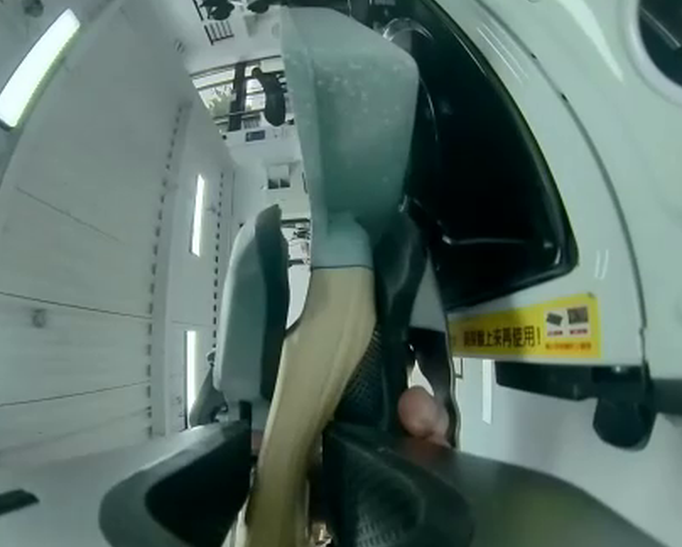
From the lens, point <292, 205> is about 430 cm away.
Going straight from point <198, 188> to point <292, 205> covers 167 cm.
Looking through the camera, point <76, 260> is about 134 cm away.
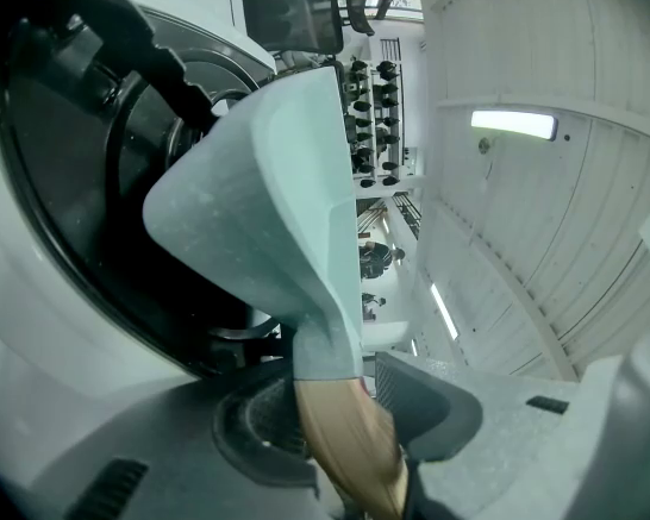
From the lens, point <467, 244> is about 221 cm away.
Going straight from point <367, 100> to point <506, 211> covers 235 cm.
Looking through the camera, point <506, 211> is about 152 cm away.
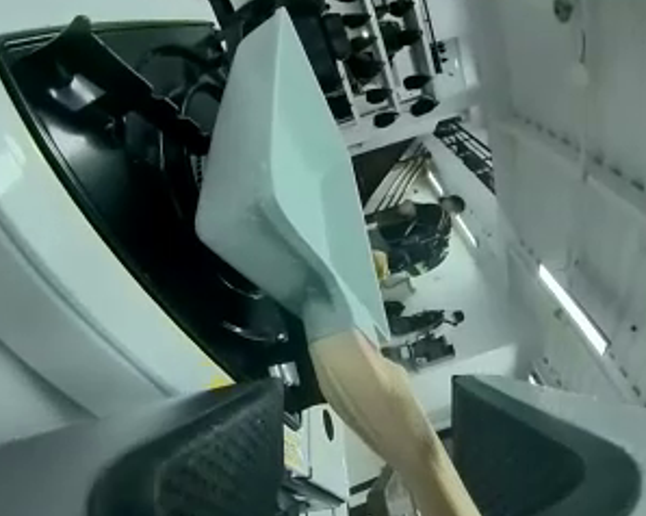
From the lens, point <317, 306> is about 13 cm away.
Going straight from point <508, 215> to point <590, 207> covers 158 cm.
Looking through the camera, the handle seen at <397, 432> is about 10 cm away.
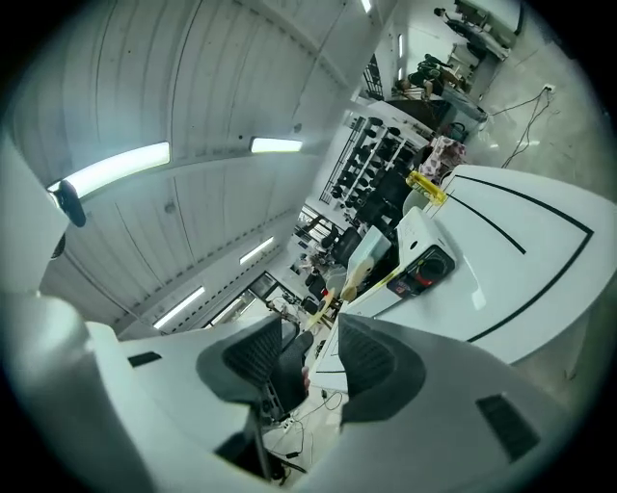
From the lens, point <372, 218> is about 213 cm away.
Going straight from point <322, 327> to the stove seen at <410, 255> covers 356 cm.
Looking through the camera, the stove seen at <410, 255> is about 25 cm away.
